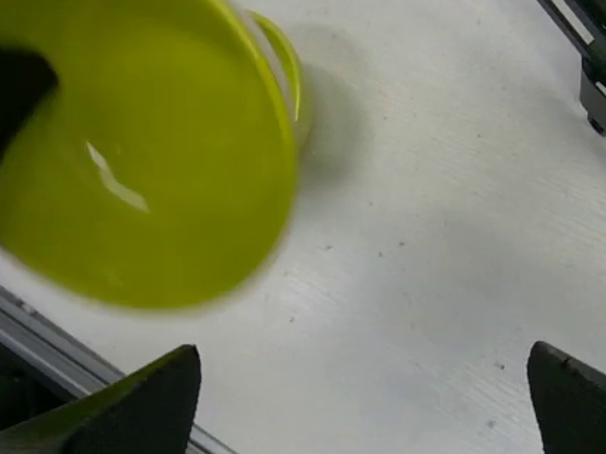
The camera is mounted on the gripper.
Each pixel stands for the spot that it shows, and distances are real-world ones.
need distance the point at (409, 42) to the point at (519, 216)
Answer: Estimated: 127 mm.
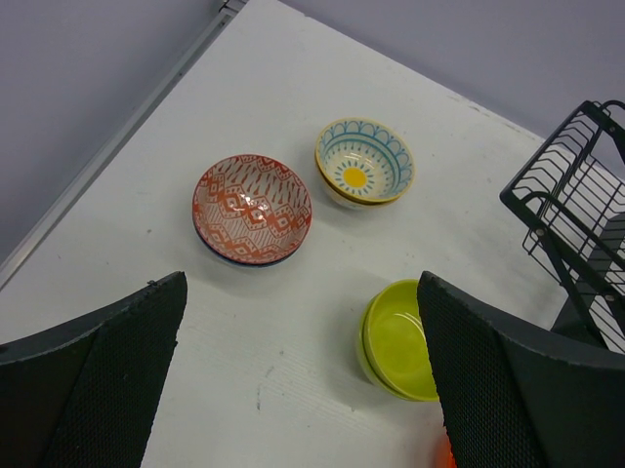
need distance the point at (479, 340) to the point at (236, 202)
Answer: Estimated: 358 mm.
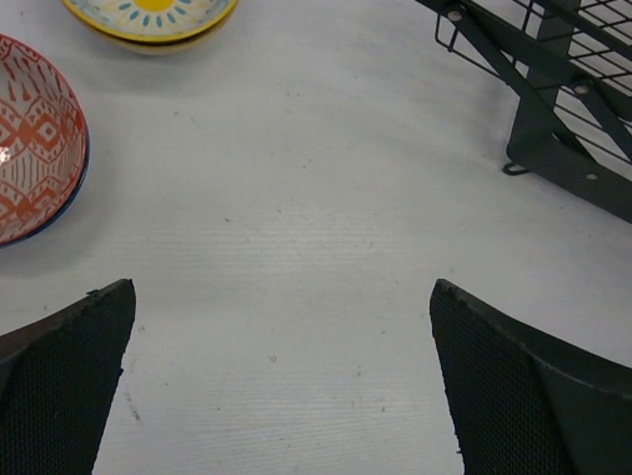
need distance the point at (41, 415) to the point at (497, 145)
Answer: Estimated: 414 mm.
